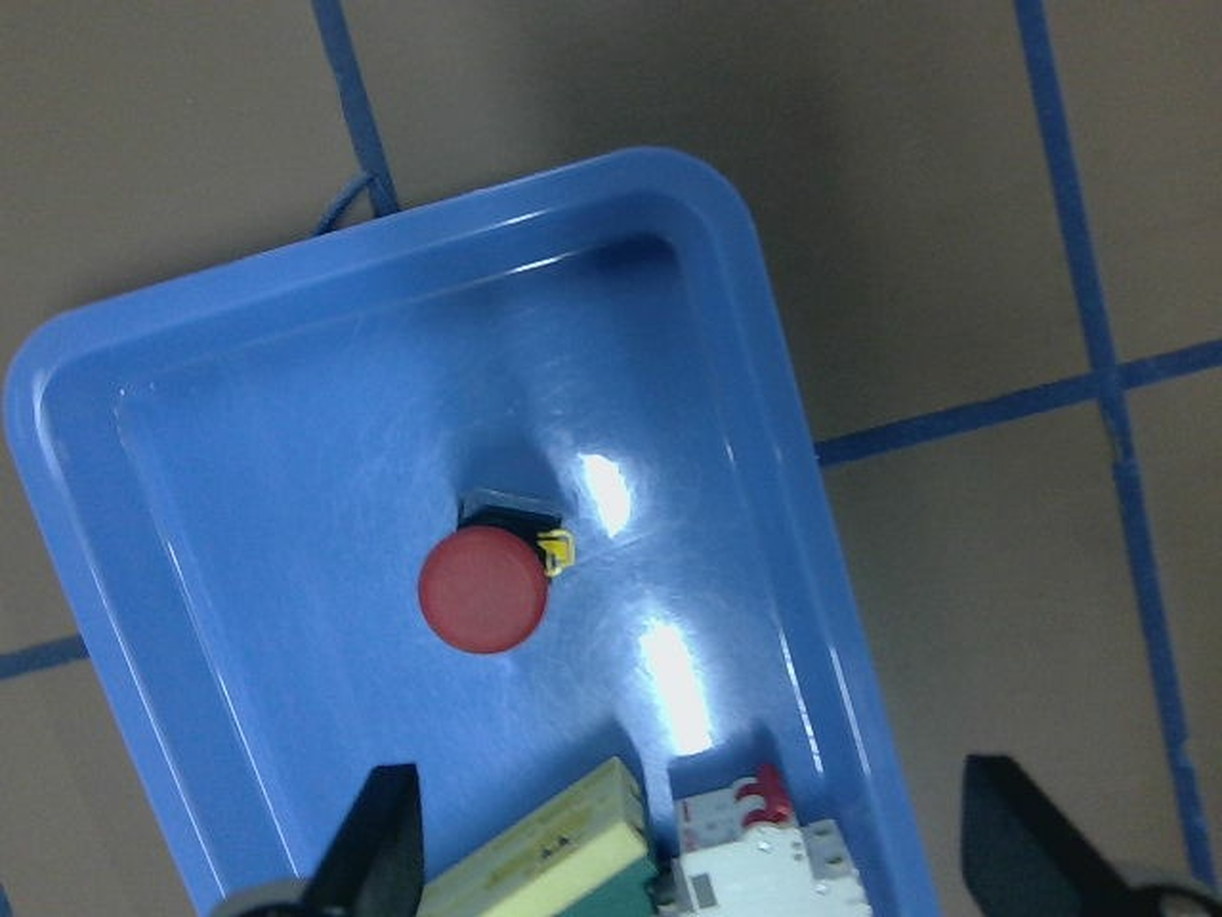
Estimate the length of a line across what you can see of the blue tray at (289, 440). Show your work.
Real size ≈ 25.3 cm
Opposite edges: (115, 714), (830, 519)
Apparent size = √((830 − 115)² + (714 − 519)²) = 741 px
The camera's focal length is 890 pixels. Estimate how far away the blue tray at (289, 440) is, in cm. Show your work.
Depth = focal length × real size / apparent size = 890 × 25.3 / 741 = 30.4 cm
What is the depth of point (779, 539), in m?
0.311
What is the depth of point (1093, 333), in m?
0.323
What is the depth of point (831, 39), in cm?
30.6
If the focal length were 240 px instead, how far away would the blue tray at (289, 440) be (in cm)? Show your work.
Depth = focal length × real size / apparent size = 240 × 25.3 / 741 = 8.2 cm
